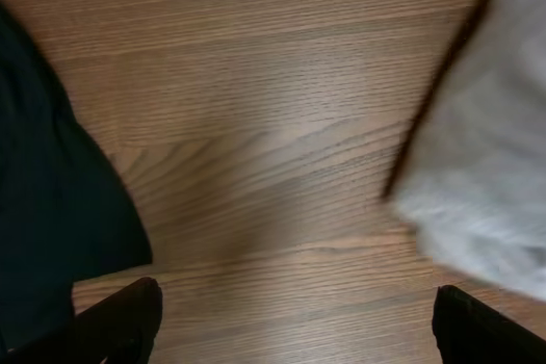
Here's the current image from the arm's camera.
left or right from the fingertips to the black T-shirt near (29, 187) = left
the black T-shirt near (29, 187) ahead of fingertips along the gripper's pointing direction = 192 mm
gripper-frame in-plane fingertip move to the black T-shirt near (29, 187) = left 241 mm, down 67 mm
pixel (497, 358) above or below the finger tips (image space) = below
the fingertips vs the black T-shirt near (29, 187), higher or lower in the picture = lower
